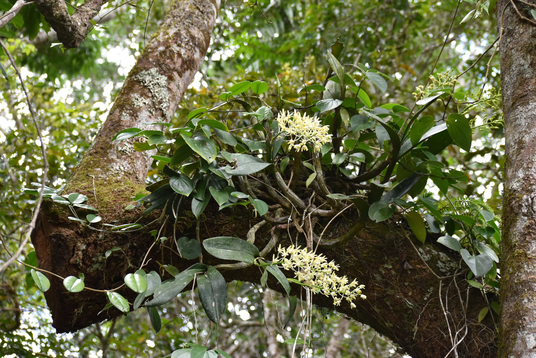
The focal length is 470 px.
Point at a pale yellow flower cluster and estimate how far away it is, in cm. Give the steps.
Pixel: (319, 274)
Edge pixels: (278, 249), (364, 298)
Size in pixels = √((364 - 278)² + (298 - 249)²) = 99 px
Real size ≈ 20.5 cm
Depth = focal length · real size / size in pixels = 470 · 20.5 / 99 = 97.3 cm
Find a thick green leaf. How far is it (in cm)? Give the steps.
Pixel: (174, 285)
Edge pixels: (146, 306), (203, 264)
Size in pixels = √((203 - 146)² + (306 - 264)²) = 71 px
Real size ≈ 15.3 cm
Depth = focal length · real size / size in pixels = 470 · 15.3 / 71 = 101.3 cm
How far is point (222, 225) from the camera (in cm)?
125.7
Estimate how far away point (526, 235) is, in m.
1.002
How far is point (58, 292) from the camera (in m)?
1.190
